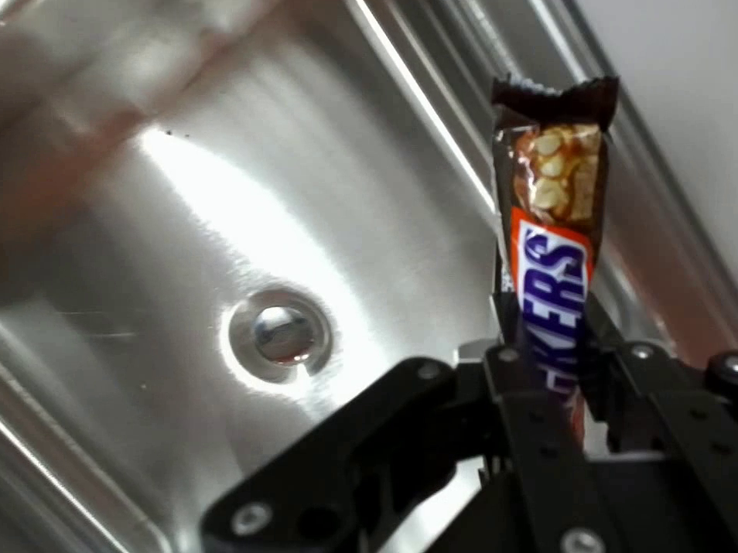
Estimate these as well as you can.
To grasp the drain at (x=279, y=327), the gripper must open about 2.6 inches.
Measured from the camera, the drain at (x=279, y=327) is 14.5 inches away.
